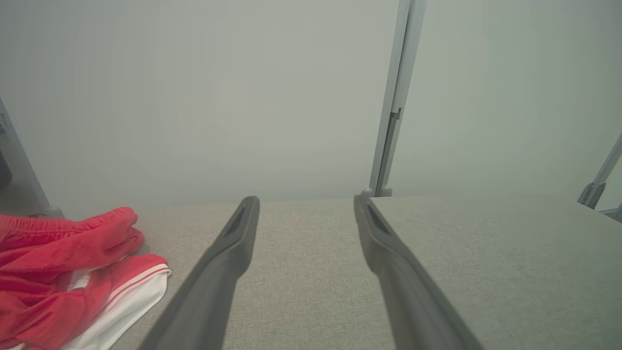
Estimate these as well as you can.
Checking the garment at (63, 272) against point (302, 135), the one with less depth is the garment at (63, 272).
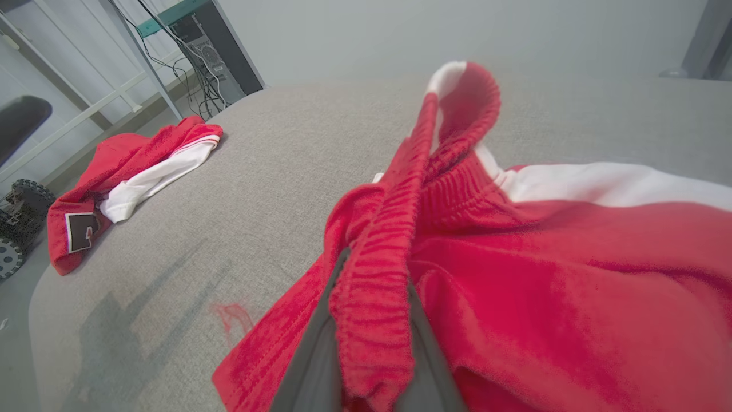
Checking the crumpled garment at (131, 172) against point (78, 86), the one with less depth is the crumpled garment at (131, 172).
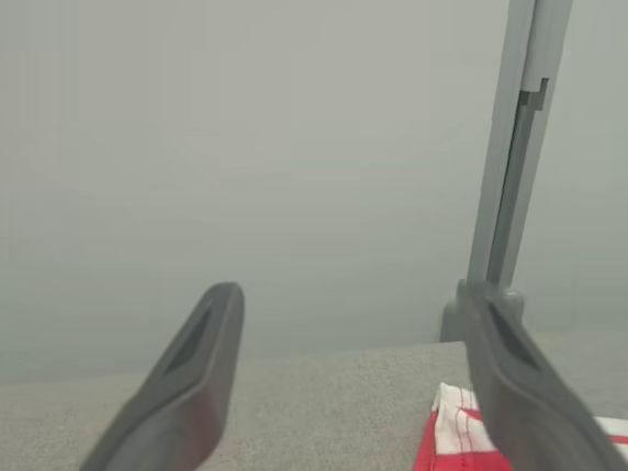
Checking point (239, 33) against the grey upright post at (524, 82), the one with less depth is point (239, 33).
